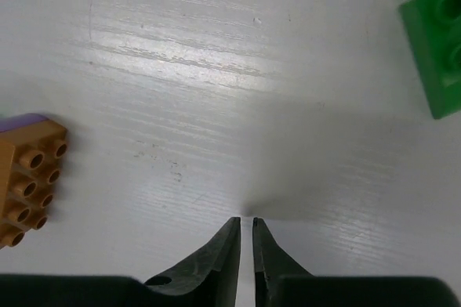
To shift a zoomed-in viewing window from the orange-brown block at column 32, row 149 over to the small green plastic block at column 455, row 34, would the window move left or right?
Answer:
right
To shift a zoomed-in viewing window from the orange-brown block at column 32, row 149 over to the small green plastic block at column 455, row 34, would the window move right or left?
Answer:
right
